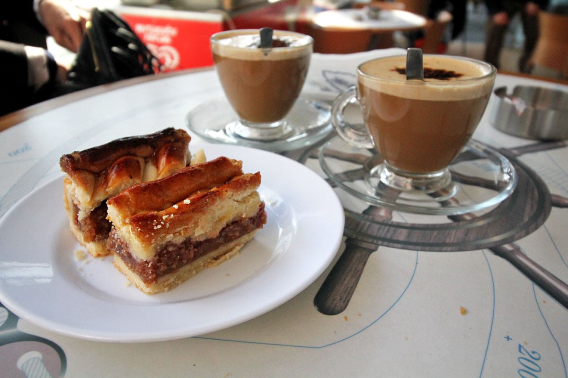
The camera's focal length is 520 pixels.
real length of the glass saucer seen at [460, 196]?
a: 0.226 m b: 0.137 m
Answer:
b
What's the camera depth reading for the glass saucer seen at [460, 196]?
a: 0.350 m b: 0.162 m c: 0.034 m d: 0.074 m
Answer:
a
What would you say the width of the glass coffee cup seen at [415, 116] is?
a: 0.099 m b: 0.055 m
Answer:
a
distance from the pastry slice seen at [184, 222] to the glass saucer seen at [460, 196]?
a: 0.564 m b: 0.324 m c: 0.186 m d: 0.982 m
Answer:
c
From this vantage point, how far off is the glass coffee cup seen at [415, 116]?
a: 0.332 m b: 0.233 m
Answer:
a
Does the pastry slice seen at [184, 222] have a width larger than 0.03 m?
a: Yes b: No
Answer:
a
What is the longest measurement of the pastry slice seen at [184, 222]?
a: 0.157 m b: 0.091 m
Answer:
b
